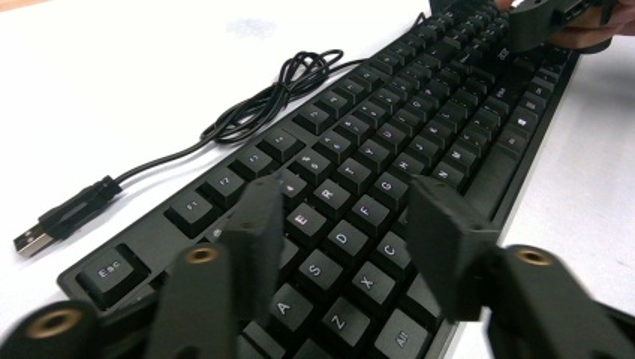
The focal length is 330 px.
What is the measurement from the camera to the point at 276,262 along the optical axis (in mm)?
86

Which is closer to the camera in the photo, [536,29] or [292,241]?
[292,241]

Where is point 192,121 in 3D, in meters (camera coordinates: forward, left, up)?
(0.207, 0.080, 0.037)

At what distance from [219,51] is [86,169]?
0.142 metres

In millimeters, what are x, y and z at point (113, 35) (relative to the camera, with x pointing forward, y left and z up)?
(268, 170, 121)

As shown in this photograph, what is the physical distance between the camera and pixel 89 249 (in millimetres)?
147

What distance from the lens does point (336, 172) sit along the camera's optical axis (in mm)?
164

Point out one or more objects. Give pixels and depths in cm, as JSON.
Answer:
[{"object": "loose USB plug", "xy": [47, 228], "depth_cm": 14.1}]

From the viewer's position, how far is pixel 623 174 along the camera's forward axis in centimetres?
21.3

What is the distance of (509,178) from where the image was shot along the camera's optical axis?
0.585 ft

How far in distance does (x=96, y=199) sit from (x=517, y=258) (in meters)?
0.170

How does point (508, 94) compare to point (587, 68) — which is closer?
point (508, 94)

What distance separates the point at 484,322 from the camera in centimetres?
13.6

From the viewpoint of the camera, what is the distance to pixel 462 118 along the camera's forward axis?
0.666ft

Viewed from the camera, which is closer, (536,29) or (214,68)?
(536,29)

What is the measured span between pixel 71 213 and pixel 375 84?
0.602 feet

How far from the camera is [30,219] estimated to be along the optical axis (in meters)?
0.154

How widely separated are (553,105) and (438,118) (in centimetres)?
10.2
